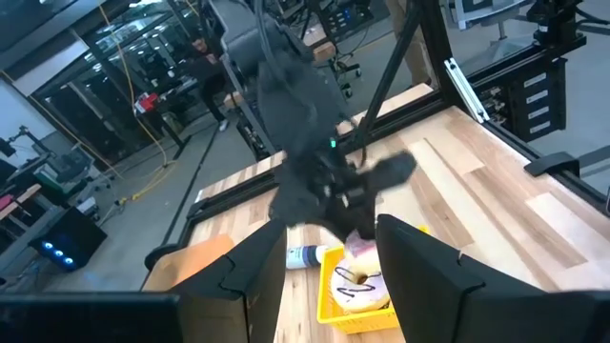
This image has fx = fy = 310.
**What distance separates the surface at (123, 226) from the camera in feet? A rough figure will do. Use a full sentence.**
The surface at (123, 226) appears at a camera distance of 11 ft.

**Let me check the distance from the surface at (491, 192) to the surface at (123, 226). Use feet. A rough figure will do. Use a full sentence.**
The distance of the surface at (491, 192) from the surface at (123, 226) is about 12 ft.

**Please report the distance between the lens and the surface at (382, 299). Use feet. A rough figure will do. Use a full sentence.**
From the lens, the surface at (382, 299) is about 1 ft away.

**Find how much deeper the surface at (178, 49) is than the surface at (300, 131) in this image. Use feet. A rough figure will do. Use a full sentence.**
The distance from the camera to the surface at (178, 49) exceeds that to the surface at (300, 131) by 13 ft.

